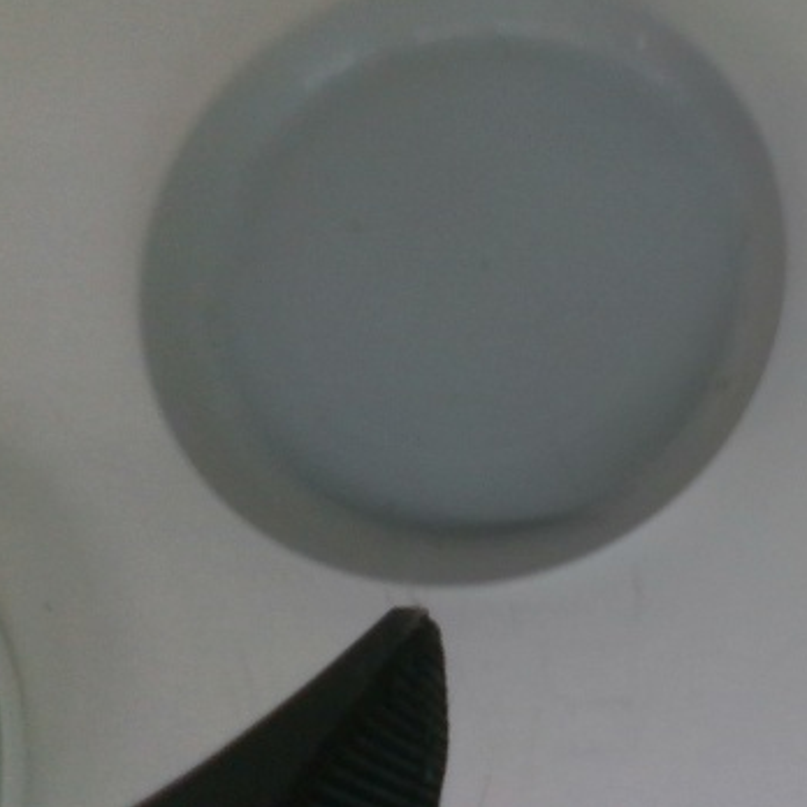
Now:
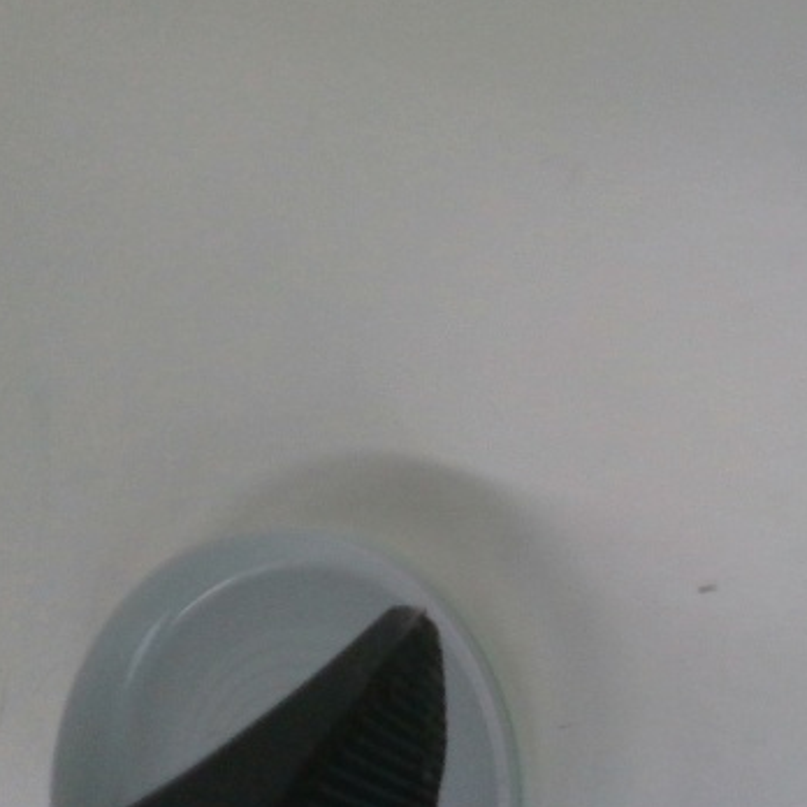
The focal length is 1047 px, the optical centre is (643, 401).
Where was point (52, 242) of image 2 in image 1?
out of view
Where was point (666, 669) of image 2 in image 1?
[167, 502]
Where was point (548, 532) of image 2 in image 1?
[5, 401]
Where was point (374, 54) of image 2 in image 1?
out of view
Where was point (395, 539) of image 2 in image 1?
out of view
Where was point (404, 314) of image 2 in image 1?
out of view
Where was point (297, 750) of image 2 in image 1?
on the gripper
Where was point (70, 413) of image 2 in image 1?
out of view
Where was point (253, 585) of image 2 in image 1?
out of view
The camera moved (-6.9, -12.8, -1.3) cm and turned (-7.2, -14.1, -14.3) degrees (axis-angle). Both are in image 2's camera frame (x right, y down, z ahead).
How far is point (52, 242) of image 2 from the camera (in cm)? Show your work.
Match in image 1: out of view, so can't triangulate
Depth ≈ 44.8 cm
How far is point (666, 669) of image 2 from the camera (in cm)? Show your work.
Match in image 1: (167, 502)
Lens distortion: small
Without the rotation = (167, 502) rotated by (7.2, 14.1, 14.3) degrees = (456, 287)
Disparity in y = 287 - 669 = -382 px
Pixels from centre = 287 - 401 = -114 px
Depth = (focal length × move down - pixels from centre × move ahead) / disparity = (1047 × (-12.8) - (-114) × (-1.3)) / (-382) = (-13401.6 - 148.2) / (-382) = -13549.8 / (-382) = 35.5 cm
